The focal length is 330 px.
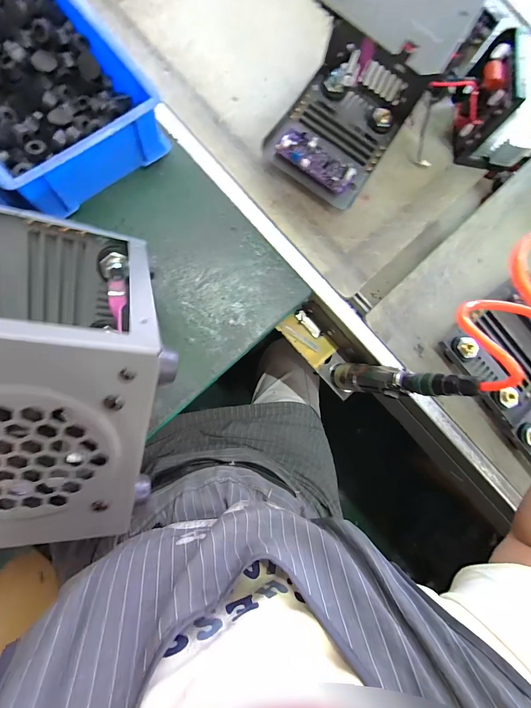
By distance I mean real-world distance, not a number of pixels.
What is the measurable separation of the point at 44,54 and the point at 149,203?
0.642ft

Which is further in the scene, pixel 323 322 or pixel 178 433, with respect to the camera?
pixel 178 433

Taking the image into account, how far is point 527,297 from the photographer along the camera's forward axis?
0.23m

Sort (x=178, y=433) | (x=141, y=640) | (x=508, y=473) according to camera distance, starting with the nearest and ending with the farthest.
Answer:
(x=141, y=640) → (x=508, y=473) → (x=178, y=433)

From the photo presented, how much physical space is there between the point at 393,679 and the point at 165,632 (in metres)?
0.14

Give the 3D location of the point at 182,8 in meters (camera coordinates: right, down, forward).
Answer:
(-0.125, -0.523, 0.496)

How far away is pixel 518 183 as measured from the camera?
0.53m

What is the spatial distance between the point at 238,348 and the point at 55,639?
0.31 meters

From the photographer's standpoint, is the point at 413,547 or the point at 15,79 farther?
the point at 413,547

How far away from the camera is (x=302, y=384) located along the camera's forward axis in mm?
659

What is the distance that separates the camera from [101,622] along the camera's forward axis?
0.23 metres

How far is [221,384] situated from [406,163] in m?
0.86

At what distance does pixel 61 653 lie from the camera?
20.9 cm

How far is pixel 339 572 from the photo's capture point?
259mm

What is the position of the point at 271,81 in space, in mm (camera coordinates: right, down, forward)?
(9, -411, 493)

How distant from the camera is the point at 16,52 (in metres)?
0.38

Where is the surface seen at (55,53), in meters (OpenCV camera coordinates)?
(-0.257, -0.368, 0.400)

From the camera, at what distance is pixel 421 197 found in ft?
1.65

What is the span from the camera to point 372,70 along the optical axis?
1.511 feet

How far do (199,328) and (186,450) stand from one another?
27.4 cm

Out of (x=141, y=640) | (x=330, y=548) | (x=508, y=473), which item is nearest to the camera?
(x=141, y=640)

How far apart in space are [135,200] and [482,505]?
0.69 meters

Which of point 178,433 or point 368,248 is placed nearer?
point 368,248
